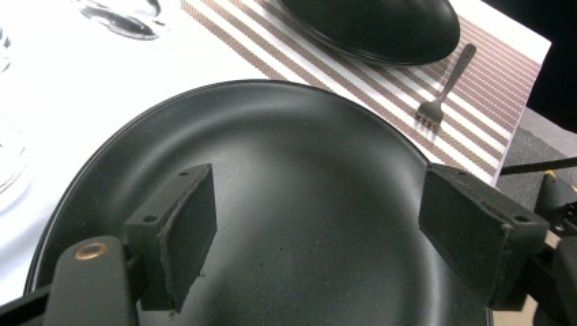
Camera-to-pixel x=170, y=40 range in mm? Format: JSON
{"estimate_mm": 241}

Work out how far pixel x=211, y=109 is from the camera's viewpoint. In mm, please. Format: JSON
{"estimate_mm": 181}

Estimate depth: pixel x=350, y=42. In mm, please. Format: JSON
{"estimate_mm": 279}

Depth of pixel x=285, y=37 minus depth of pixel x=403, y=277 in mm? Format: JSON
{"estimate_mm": 114}

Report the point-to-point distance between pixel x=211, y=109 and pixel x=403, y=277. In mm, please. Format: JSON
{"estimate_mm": 148}

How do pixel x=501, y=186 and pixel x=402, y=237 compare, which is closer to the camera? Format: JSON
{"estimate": "pixel x=402, y=237"}

